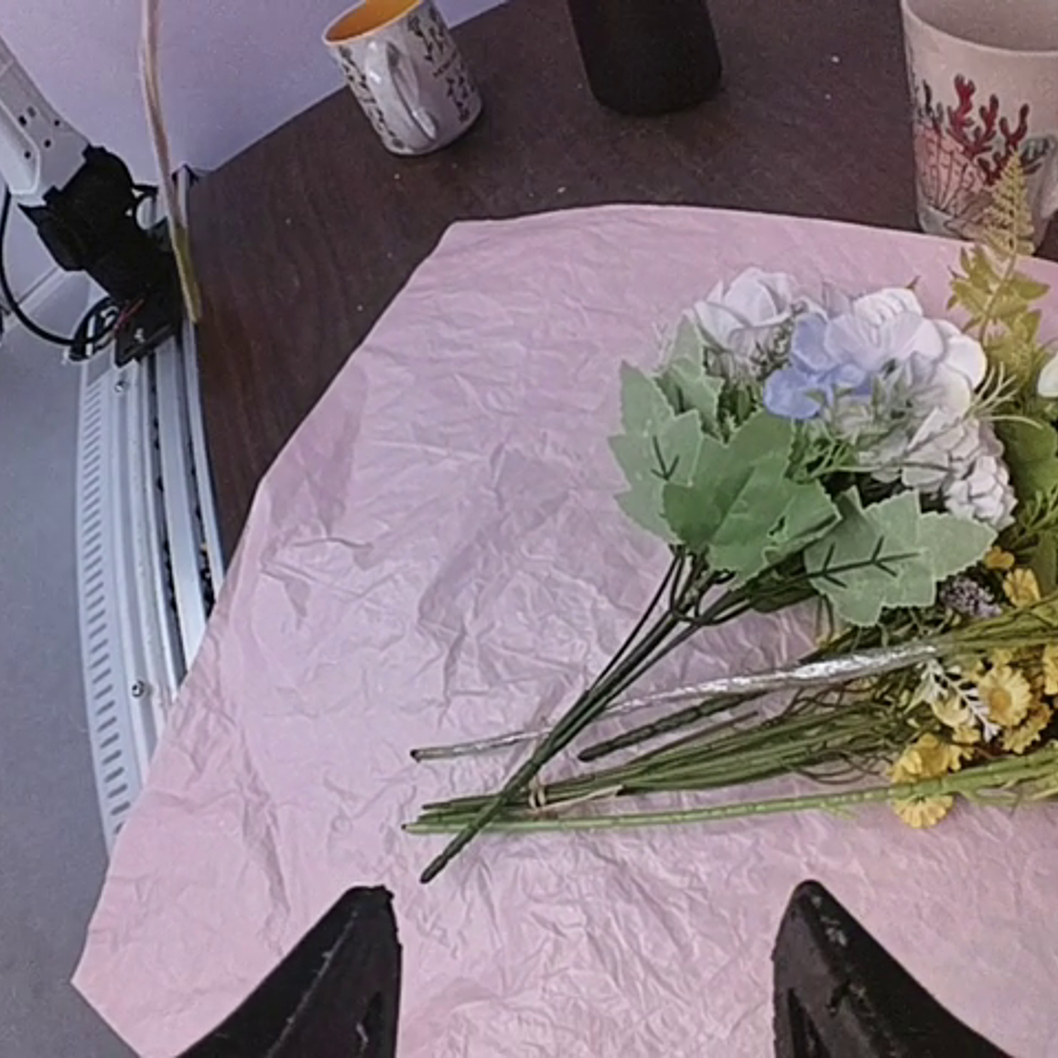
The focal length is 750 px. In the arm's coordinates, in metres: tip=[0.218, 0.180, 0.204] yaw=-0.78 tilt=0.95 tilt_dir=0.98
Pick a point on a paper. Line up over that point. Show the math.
Paper: at (439, 567)
Where the gripper would land: (710, 909)
Error right in the image ≈ -0.114 m
Error up in the image ≈ 0.155 m
Image right, in the arm's axes = (cos(yaw), sin(yaw)) = (cos(-0.78), sin(-0.78)) = (0.711, -0.703)
Image up, in the arm's axes = (-sin(yaw), cos(yaw)) = (0.703, 0.711)
Move = error right * image right + error up * image up = -0.114 * (0.711, -0.703) + 0.155 * (0.703, 0.711) = (0.028, 0.190) m
Goal = tip + move = (0.218, 0.180) + (0.028, 0.190) = (0.246, 0.370) m
Length of the move = sqrt(0.028^2 + 0.190^2) = 0.192 m
Lined up to begin with (within 0.02 m)? 0.192 >= 0.02, so no
